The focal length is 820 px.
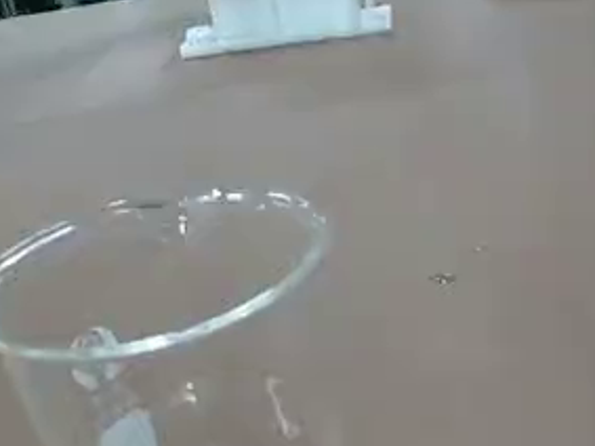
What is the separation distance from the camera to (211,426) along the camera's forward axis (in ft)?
0.68

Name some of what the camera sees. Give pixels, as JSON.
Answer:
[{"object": "beaker", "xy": [173, 432]}]

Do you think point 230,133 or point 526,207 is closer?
point 526,207

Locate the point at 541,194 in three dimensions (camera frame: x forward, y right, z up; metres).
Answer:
(0.420, 0.128, 0.015)

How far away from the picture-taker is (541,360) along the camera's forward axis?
284 mm

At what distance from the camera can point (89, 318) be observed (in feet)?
0.73

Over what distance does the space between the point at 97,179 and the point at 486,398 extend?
36.6cm

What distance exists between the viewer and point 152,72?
853mm

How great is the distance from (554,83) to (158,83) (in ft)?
1.25

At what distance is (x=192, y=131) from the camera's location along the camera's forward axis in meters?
0.64

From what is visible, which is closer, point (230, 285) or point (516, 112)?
point (230, 285)

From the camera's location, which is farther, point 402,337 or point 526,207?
point 526,207

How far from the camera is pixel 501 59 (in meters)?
0.69

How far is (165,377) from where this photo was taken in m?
0.20

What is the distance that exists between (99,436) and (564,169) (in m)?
0.33

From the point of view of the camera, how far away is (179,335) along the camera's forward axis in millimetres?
186

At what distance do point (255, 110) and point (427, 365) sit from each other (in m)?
0.40

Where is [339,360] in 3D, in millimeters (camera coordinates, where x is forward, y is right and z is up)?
(308, 16, -53)
